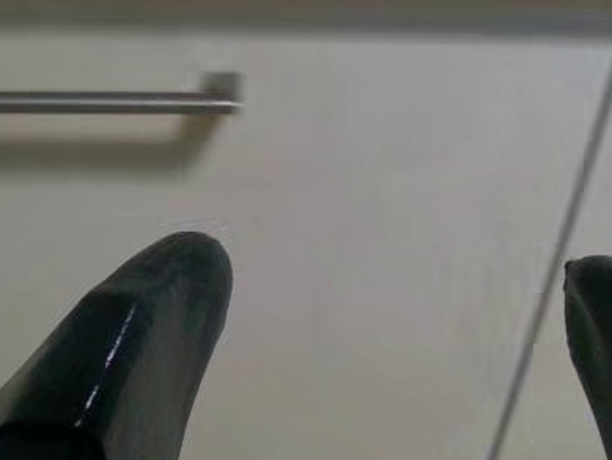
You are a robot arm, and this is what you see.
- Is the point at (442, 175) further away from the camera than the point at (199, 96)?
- yes
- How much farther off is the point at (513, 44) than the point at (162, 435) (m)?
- 0.220 m
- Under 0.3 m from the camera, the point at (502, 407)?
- no
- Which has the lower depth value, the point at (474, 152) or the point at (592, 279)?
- the point at (592, 279)
